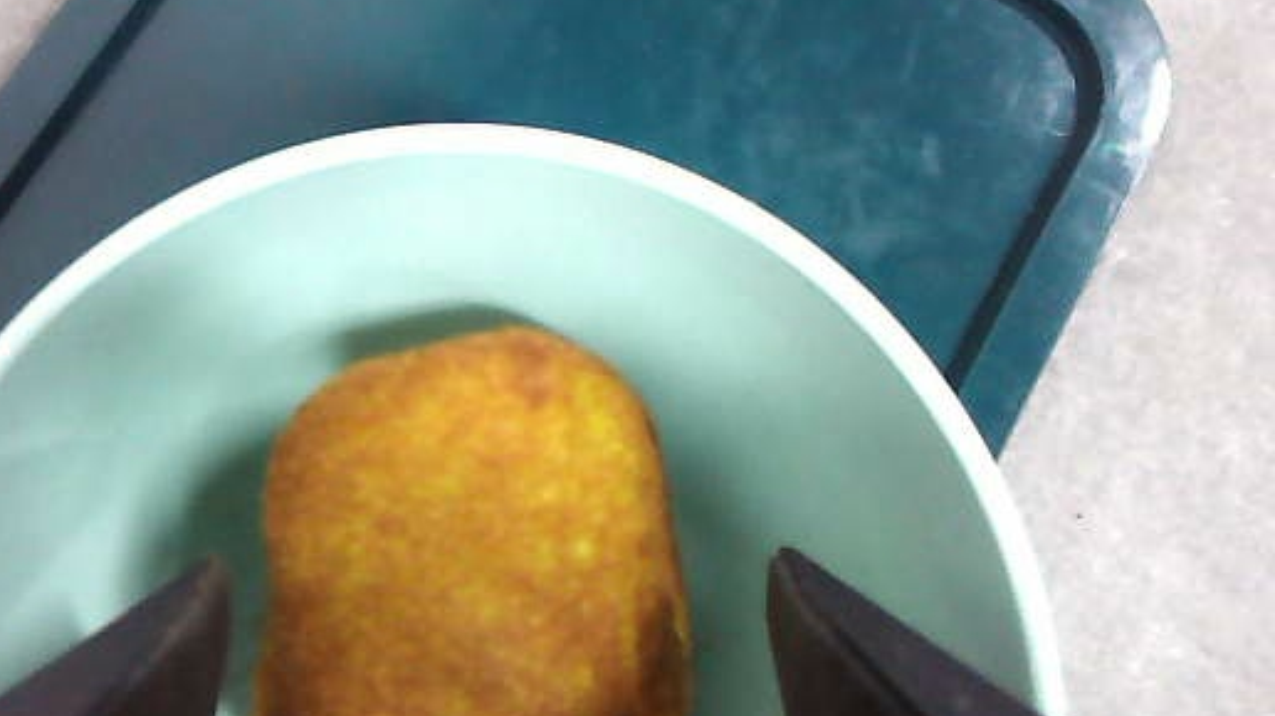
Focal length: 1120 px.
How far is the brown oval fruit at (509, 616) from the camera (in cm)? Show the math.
Actual size ≈ 5.1 cm
Opposite edges: (268, 616), (688, 616)
Apparent size = 688 - 268 = 420 px
Distance from the camera = focal length * actual size / apparent size = 1120 * 5.1 / 420 = 13.6 cm
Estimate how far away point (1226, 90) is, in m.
0.19
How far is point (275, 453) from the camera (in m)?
0.14
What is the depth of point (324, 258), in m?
0.14
